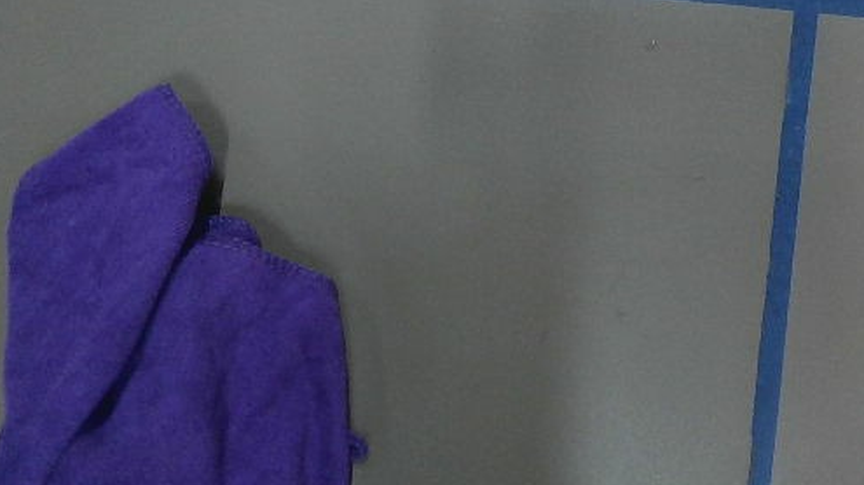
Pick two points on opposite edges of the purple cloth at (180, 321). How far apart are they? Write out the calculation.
Real size ≈ 12.6 cm
Edges: (9, 321), (339, 321)
Size in the image = 339 − 9 = 330 px
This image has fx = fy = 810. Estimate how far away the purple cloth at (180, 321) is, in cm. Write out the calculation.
Distance from the camera = focal length × real size / size in the image = 810 × 12.6 / 330 = 30.9 cm
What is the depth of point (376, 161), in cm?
34.4
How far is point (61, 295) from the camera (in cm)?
31.2
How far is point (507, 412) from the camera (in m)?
0.34
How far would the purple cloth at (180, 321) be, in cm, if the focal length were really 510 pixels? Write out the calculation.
Distance from the camera = focal length × real size / size in the image = 510 × 12.6 / 330 = 19.5 cm
